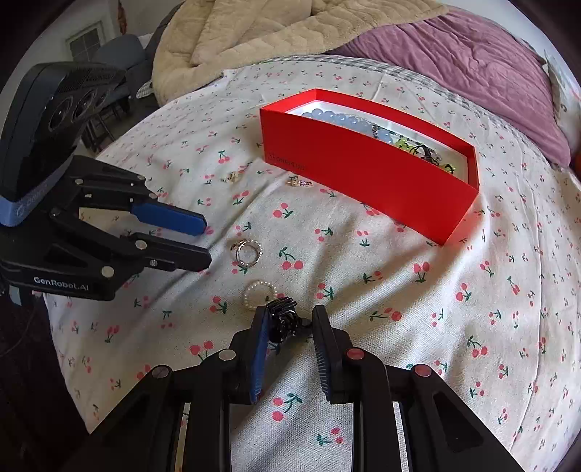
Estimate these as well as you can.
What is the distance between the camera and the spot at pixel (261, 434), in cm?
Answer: It's 7.9 centimeters away.
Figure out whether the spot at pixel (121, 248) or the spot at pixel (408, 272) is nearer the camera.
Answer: the spot at pixel (121, 248)
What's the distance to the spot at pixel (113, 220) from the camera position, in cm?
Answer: Estimated at 17.1 centimeters.
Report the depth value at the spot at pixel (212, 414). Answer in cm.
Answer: It's 5.0 centimeters away.
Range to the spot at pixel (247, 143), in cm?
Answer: 22.3 centimeters from the camera.
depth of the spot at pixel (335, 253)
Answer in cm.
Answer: Estimated at 14.7 centimeters.
